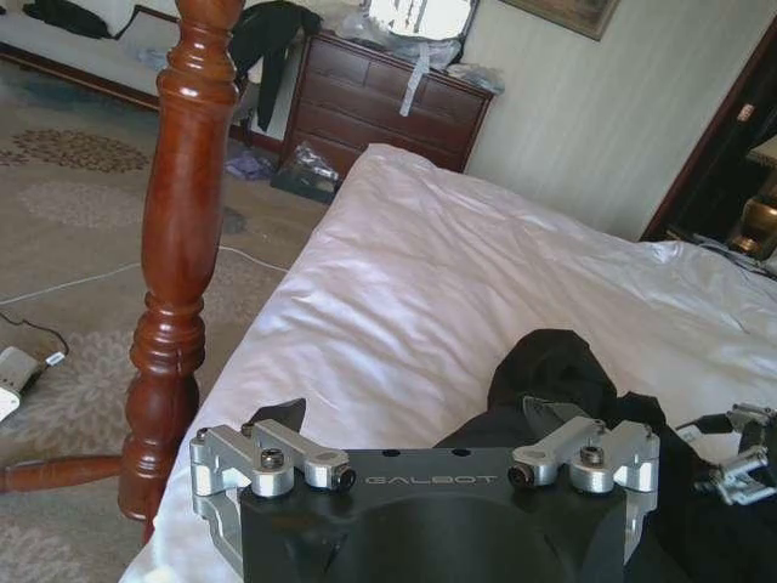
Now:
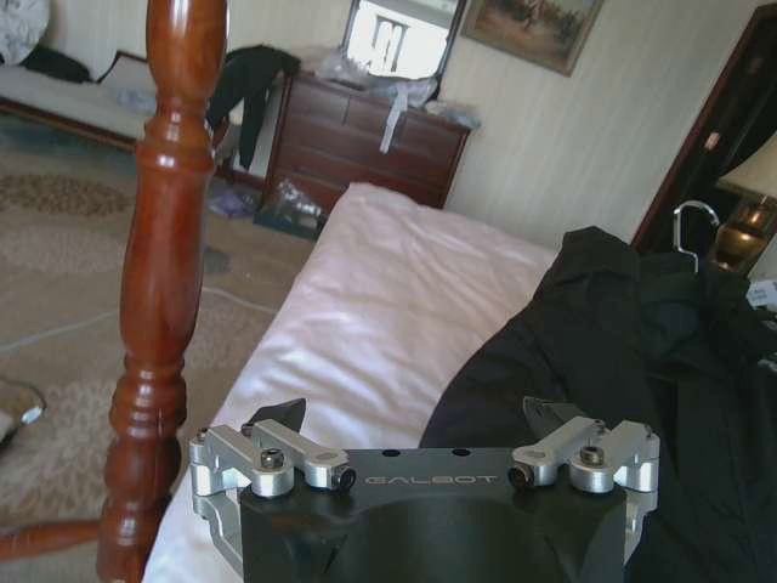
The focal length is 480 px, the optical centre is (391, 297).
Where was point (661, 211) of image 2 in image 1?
[688, 182]
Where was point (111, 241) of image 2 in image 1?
[130, 197]
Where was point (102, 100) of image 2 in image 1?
[121, 56]
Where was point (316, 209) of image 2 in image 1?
[333, 174]
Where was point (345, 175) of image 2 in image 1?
[363, 138]
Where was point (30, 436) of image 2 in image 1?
[55, 379]
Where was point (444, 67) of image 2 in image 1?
[469, 28]
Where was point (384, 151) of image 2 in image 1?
[404, 114]
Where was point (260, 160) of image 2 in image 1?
[278, 122]
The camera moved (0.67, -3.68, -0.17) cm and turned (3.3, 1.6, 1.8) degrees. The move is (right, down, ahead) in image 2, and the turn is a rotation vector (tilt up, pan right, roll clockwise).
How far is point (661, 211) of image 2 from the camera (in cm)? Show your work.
Same point in image 1: (688, 182)
Lens distortion: small
Without the rotation = (688, 182) rotated by (-3.3, -1.6, -1.8) degrees = (663, 204)
Parallax in y = 204 − 211 = -7 px, too small to triangulate
Depth by eye ≈ 353.8 cm
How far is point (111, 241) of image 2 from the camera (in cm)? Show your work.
Same point in image 1: (130, 197)
Lens distortion: small
Without the rotation = (130, 197) rotated by (-3.3, -1.6, -1.8) degrees = (112, 233)
Parallax in y = 233 − 241 = -8 px, too small to triangulate
Depth by eye ≈ 211.2 cm
